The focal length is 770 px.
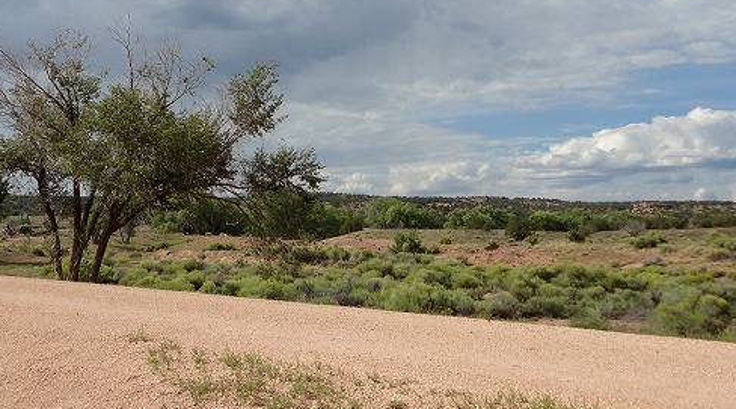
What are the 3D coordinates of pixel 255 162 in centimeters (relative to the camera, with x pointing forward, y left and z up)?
(2102, 310, 116)

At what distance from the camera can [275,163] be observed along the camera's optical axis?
2099cm

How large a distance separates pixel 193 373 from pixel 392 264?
83.2 feet

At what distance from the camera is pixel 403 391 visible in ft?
28.1

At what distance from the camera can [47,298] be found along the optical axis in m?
14.7

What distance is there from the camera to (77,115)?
21771mm

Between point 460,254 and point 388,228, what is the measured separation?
1112 inches

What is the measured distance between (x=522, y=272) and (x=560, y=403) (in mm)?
22920

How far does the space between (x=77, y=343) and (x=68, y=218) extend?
1267 cm

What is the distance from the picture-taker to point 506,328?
538 inches

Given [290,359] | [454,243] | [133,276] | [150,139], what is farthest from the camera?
[454,243]

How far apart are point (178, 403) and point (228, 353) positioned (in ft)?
6.39

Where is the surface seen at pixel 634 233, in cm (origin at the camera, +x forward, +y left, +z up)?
(6007, -1935, -203)

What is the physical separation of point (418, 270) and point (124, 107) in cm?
1467

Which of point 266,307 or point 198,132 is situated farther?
point 198,132

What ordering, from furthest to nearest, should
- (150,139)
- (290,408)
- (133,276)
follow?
(133,276)
(150,139)
(290,408)

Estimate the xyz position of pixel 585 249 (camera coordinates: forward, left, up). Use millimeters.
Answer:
(46852, -12422, -2559)

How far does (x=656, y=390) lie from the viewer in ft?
30.4

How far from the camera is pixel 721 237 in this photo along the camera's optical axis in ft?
169

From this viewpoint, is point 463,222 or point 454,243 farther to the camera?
point 463,222

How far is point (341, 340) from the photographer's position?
1174cm

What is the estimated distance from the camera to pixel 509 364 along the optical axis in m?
10.5

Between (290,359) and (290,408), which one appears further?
(290,359)
